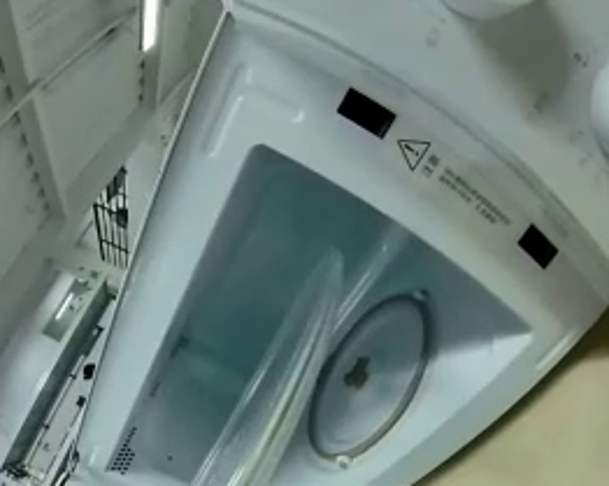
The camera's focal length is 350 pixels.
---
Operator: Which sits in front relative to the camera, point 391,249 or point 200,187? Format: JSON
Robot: {"result": "point 200,187"}
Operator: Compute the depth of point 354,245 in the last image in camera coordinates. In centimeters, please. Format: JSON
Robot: {"result_cm": 45.6}
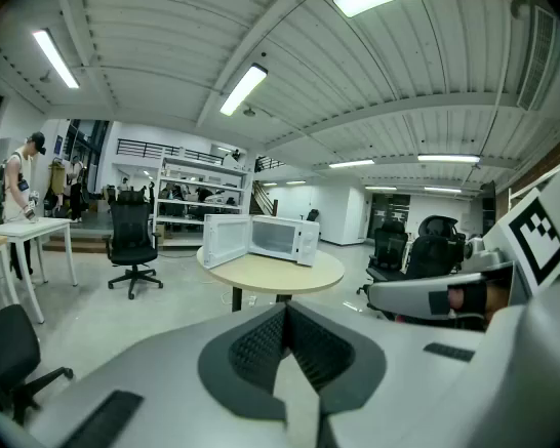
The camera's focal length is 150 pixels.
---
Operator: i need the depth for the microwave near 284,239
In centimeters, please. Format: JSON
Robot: {"result_cm": 100.2}
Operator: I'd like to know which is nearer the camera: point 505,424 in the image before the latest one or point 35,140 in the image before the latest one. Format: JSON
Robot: {"result": "point 505,424 in the image before the latest one"}
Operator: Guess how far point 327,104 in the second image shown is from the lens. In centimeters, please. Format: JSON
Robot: {"result_cm": 211.2}
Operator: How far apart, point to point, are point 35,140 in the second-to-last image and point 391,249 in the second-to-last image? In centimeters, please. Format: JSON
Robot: {"result_cm": 310.1}
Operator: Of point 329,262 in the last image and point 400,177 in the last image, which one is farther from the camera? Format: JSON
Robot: {"result": "point 400,177 in the last image"}
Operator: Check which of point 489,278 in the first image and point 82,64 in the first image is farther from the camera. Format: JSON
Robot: {"result": "point 82,64 in the first image"}
